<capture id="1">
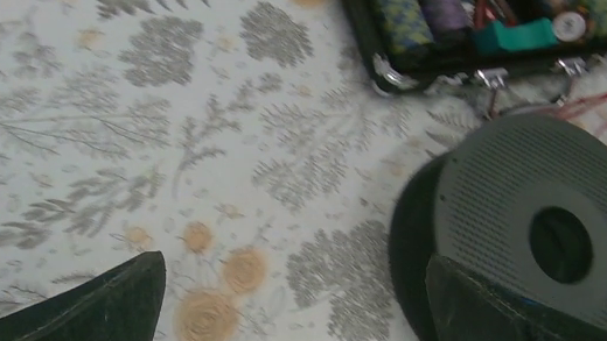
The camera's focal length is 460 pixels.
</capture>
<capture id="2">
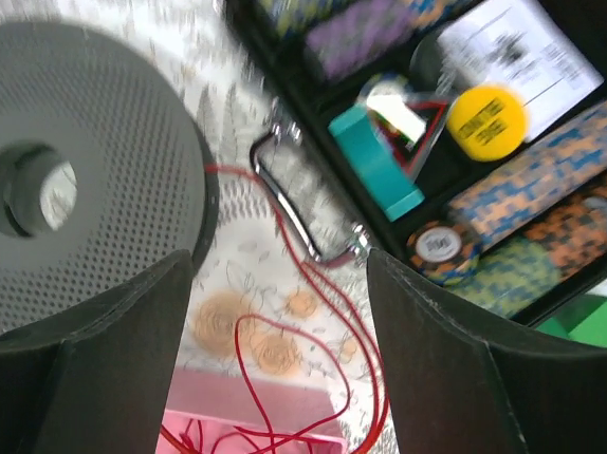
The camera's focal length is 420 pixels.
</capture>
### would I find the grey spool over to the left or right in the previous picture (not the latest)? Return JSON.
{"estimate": "right"}

